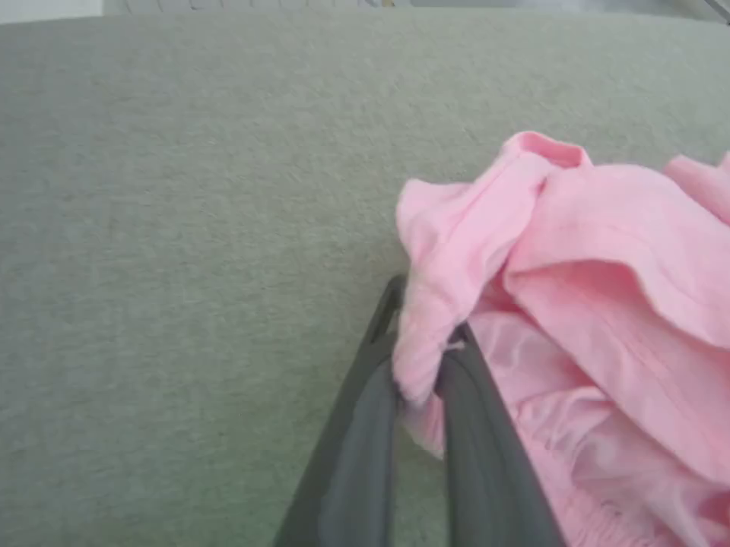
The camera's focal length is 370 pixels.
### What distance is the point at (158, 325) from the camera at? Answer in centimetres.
14

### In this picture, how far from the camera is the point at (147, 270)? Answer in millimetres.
143

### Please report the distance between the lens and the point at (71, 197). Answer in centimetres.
15

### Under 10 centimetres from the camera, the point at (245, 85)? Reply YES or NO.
NO

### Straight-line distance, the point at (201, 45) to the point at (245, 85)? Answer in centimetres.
4

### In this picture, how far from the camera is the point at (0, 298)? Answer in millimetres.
133

